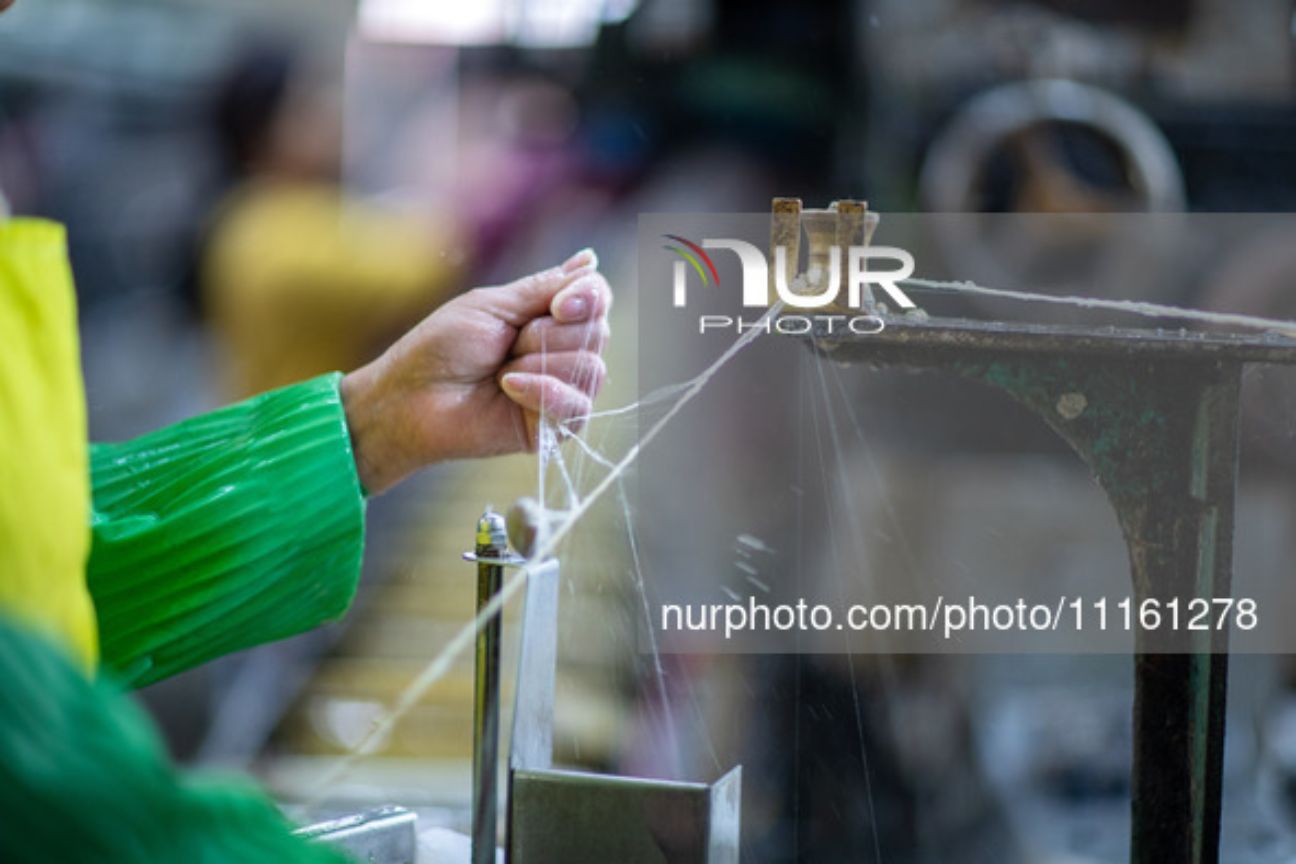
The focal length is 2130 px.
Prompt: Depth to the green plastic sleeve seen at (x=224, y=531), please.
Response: 4 ft

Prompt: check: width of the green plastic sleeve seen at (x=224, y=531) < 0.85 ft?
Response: yep

